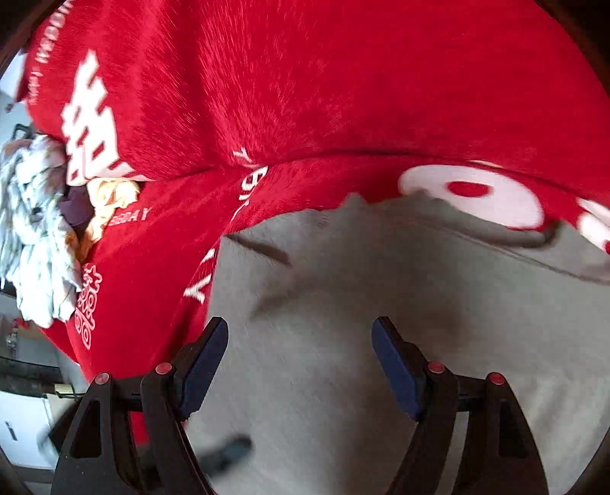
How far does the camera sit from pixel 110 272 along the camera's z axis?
0.311 m

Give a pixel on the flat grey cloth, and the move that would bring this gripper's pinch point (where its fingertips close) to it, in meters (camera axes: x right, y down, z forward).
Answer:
[381, 305], offset (0.048, -0.009, 0.004)

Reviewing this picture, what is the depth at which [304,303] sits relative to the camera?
15.4 cm

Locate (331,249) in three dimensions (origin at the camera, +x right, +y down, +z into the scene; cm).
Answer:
(2.2, -0.7, 16.0)

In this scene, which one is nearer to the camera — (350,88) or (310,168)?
(350,88)

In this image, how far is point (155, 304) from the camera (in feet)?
0.840

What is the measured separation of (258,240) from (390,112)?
0.472ft

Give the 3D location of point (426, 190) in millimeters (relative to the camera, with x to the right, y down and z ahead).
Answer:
(98, -53, 157)

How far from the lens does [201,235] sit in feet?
0.926

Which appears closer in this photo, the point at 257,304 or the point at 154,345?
the point at 257,304

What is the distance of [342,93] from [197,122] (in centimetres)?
15.4

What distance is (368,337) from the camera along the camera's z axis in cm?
13.1

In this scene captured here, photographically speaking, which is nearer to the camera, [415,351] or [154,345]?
[415,351]

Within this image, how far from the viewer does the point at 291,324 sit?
0.154m

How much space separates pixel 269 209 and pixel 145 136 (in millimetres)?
182

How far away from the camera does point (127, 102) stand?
6.63 inches

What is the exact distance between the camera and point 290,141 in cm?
19.3

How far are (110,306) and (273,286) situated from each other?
12.61 inches
